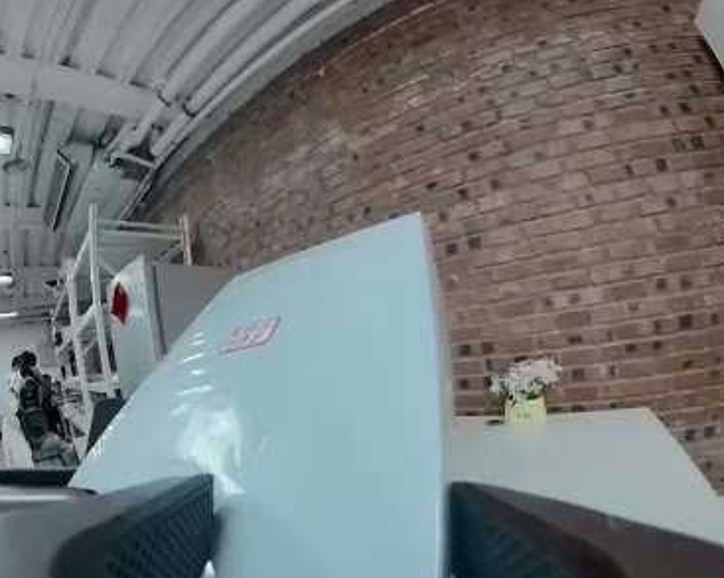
[INFO] the surface at 200,131 camera depth: 181.4 cm
[INFO] range to the surface at 296,322: 14.7 cm
[INFO] farther from lens, the panel seen at 306,452 or the surface at 500,352: The surface at 500,352
[INFO] camera-to-surface at 143,194 distance: 207.8 cm
